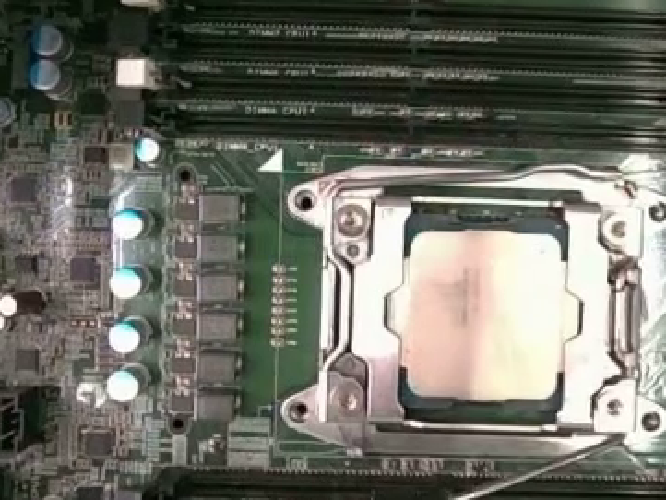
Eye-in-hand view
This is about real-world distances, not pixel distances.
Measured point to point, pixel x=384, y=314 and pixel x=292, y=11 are 82 mm apart.
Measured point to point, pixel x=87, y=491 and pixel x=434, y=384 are 96 mm apart.
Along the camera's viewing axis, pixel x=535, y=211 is 188 mm out.
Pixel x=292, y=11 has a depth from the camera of 189 mm.
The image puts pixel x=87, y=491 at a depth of 198 mm.
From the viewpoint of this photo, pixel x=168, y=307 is 196 mm away.
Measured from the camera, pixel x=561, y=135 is 190 mm away.
